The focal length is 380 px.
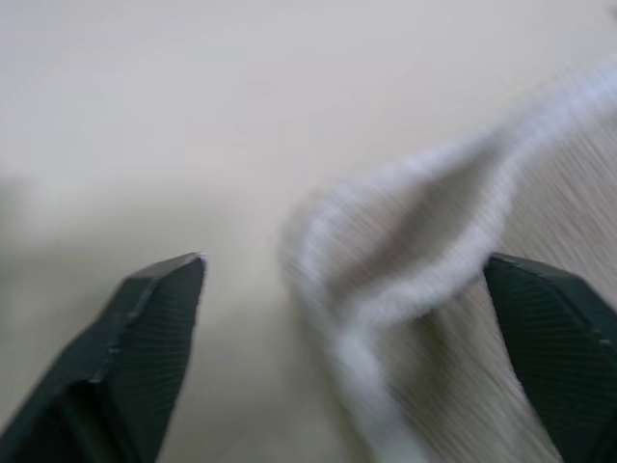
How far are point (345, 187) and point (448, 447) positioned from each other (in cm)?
8.2

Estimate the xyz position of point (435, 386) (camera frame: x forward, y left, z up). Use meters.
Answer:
(0.098, -0.033, -0.040)

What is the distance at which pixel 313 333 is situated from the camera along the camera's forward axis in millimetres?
107

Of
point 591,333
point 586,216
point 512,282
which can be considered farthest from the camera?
point 586,216

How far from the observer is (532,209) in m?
0.115

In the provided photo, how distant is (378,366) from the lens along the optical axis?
10.0 cm

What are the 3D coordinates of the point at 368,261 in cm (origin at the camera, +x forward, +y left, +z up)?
(11.5, -1.8, -0.9)

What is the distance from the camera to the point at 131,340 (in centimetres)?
6.2

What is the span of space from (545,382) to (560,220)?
0.059 m

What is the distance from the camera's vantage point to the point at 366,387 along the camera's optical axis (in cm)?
9.8

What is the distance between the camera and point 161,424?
7.0cm

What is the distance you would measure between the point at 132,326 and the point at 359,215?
80 millimetres

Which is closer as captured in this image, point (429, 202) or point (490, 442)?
point (490, 442)

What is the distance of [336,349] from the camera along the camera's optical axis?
104 mm

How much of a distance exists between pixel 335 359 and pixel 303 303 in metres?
0.019

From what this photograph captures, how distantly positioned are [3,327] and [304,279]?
9.2 centimetres

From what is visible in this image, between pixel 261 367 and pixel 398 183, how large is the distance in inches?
2.90

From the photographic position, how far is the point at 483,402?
0.305ft

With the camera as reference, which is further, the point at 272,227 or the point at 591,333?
the point at 272,227

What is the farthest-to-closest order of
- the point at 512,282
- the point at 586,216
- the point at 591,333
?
1. the point at 586,216
2. the point at 512,282
3. the point at 591,333

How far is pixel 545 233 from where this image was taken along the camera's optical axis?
0.111 m

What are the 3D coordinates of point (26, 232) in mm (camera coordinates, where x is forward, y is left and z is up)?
(132, 99, 0)

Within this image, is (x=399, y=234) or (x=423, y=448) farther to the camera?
(x=399, y=234)
